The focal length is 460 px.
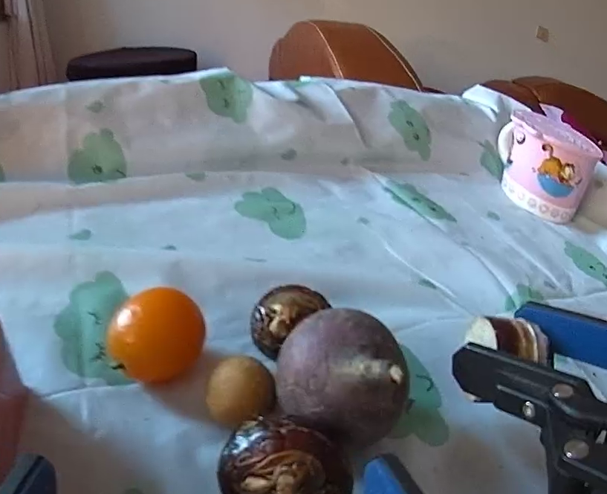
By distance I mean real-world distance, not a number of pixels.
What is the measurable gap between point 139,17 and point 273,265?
91.32 inches

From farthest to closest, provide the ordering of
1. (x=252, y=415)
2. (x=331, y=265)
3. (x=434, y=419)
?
1. (x=331, y=265)
2. (x=434, y=419)
3. (x=252, y=415)

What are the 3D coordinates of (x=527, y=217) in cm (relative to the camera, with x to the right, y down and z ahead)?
(20.9, -3.6, 38.8)

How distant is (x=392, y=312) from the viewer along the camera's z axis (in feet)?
0.75

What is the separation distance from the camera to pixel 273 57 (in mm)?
1997

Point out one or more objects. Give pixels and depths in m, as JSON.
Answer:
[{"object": "chunk", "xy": [504, 338], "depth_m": 0.152}, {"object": "dark wrinkled fruit", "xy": [284, 483], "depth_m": 0.111}, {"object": "large purple root", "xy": [342, 378], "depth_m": 0.131}, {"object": "orange", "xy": [156, 335], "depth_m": 0.155}, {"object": "small tan fruit", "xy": [240, 390], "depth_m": 0.144}]

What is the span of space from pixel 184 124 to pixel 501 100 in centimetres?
41.1

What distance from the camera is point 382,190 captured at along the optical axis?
35.9 cm

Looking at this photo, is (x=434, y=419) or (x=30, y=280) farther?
(x=30, y=280)

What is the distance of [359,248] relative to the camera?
0.28 m

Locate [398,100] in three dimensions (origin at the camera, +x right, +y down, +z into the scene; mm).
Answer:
(99, -148, 436)

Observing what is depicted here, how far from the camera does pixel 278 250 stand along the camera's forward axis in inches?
10.23

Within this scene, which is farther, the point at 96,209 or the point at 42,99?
the point at 42,99

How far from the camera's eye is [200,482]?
13.1 cm

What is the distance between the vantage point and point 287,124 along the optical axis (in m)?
0.36

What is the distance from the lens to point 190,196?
11.72 inches

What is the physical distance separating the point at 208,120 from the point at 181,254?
15.5cm

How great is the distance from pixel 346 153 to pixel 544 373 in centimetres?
28.6
